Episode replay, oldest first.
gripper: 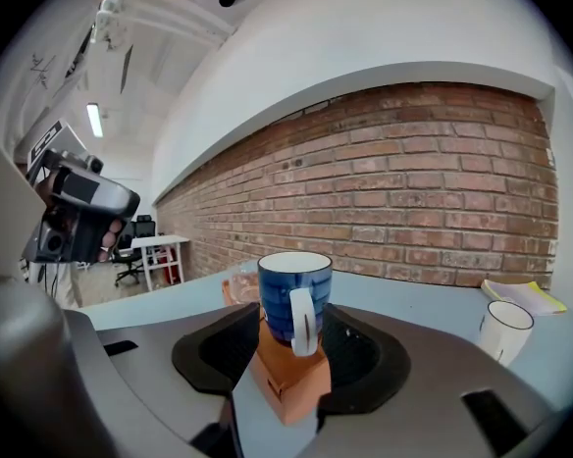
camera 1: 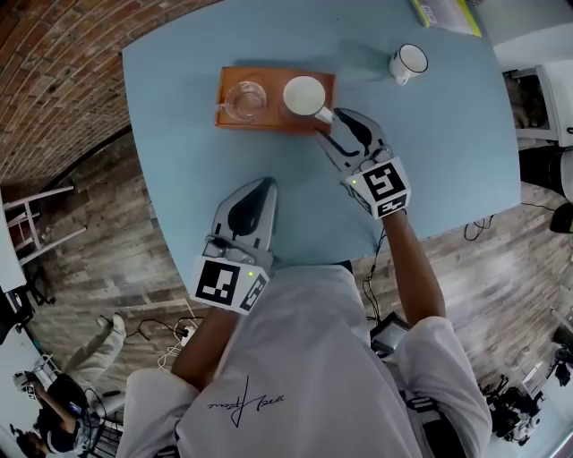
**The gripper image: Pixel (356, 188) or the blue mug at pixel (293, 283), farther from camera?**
pixel (356, 188)

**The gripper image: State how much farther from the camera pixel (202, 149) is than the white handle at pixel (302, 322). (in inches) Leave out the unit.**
30.7

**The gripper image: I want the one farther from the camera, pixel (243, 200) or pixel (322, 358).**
pixel (243, 200)

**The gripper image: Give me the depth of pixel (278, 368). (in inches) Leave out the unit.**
4.0

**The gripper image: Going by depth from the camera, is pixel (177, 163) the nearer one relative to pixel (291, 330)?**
No

